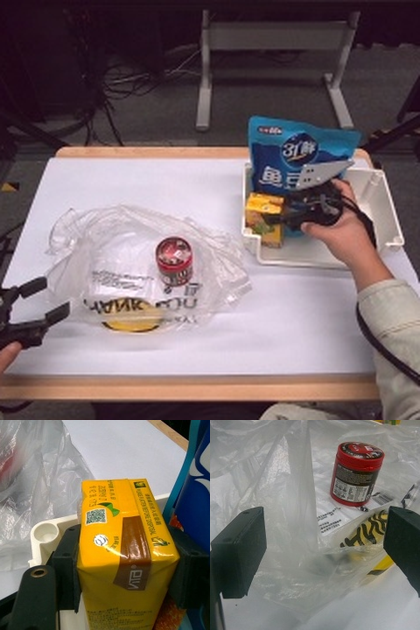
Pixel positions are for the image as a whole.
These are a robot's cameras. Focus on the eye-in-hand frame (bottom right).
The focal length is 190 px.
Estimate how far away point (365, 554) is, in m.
0.164
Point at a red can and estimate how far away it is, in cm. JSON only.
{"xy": [355, 472], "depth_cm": 24.7}
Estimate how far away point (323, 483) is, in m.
0.327
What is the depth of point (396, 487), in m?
0.315
